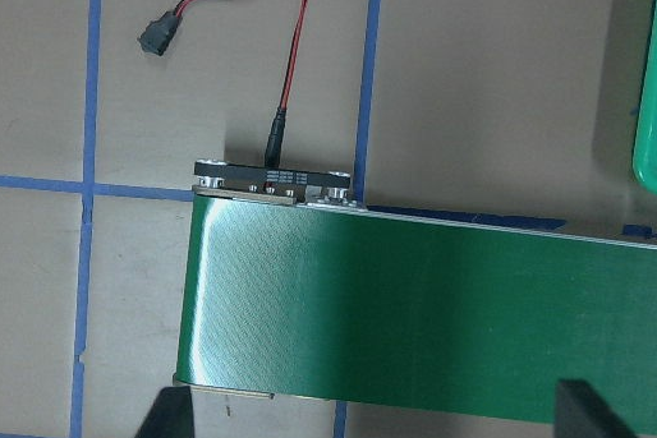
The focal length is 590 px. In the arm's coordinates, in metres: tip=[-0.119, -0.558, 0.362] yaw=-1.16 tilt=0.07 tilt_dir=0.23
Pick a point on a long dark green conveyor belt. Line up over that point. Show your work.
Long dark green conveyor belt: at (384, 309)
Spot straight below the gripper: (337, 243)
Gap right in the picture: about 0.034 m
Gap up in the picture: about -0.053 m
Picture right, in the arm's axes = (cos(yaw), sin(yaw)) = (cos(-1.16), sin(-1.16)) = (0.399, -0.917)
Picture up, in the arm's axes = (-sin(yaw), cos(yaw)) = (0.917, 0.399)
Move = gap right * picture right + gap up * picture up = 0.034 * (0.399, -0.917) + (-0.053) * (0.917, 0.399) = (-0.035, -0.052) m
Goal = tip + move = (-0.119, -0.558) + (-0.035, -0.052) = (-0.154, -0.610) m
Length of the move = sqrt((-0.035)^2 + (-0.052)^2) = 0.063 m
Lined up before moving (within 0.02 m)? 0.063 >= 0.02, so no
